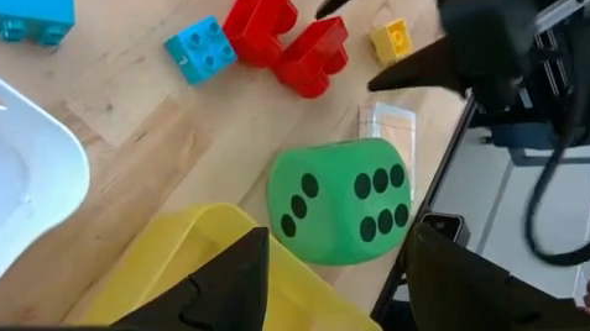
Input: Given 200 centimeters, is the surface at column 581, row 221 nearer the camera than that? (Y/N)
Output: N.
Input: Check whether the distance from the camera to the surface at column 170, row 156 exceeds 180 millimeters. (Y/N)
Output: Y.
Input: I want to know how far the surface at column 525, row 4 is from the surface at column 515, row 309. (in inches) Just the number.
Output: 8.3
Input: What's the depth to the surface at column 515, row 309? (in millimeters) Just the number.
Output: 61
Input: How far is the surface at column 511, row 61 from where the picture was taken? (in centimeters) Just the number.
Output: 21.9
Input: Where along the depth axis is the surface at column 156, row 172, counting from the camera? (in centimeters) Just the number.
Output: 25.3
